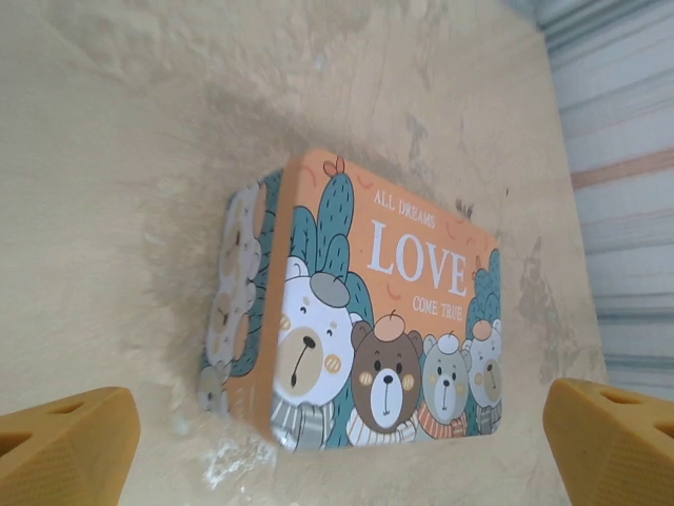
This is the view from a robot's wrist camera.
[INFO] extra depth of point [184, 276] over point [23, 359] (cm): 4.8
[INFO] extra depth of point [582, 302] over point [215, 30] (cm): 33.2
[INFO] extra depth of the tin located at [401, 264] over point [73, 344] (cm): 3.7
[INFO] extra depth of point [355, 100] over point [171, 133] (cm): 10.0
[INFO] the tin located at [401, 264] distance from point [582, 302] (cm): 48.8
